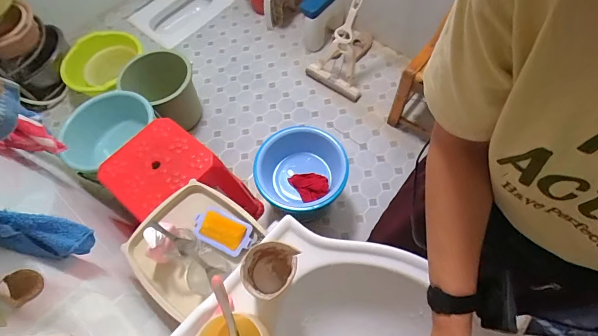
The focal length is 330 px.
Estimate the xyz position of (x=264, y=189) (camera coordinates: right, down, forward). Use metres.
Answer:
(-0.122, 0.074, 1.143)

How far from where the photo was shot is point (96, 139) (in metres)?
1.32

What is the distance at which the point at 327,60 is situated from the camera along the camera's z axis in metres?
1.66

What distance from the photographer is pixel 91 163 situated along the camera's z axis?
4.490 feet

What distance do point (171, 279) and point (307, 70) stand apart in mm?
1264

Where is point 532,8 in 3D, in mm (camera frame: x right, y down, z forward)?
(143, -98, 200)

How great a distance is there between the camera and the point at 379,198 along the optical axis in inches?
54.74

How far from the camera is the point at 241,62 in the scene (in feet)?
5.60

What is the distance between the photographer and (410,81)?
1.27 metres

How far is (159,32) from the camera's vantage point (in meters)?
1.91

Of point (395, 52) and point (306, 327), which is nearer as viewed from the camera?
point (306, 327)

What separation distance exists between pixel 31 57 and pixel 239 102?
3.134 ft

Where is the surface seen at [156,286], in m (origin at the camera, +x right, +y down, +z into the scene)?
(-0.309, 0.257, 0.711)

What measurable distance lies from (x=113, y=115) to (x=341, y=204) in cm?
97.7

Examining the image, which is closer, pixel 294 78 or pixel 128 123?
pixel 128 123

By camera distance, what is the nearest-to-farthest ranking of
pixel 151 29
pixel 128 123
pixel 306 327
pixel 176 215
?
1. pixel 306 327
2. pixel 176 215
3. pixel 128 123
4. pixel 151 29

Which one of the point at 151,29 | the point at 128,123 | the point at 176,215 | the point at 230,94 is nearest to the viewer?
the point at 176,215

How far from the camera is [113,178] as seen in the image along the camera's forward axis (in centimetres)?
96.3

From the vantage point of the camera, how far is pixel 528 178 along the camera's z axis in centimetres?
31.1

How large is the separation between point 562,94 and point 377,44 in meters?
1.64

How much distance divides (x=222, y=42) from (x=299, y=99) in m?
0.56

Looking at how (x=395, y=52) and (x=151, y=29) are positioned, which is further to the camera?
(x=151, y=29)

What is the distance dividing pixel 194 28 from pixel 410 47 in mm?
1174
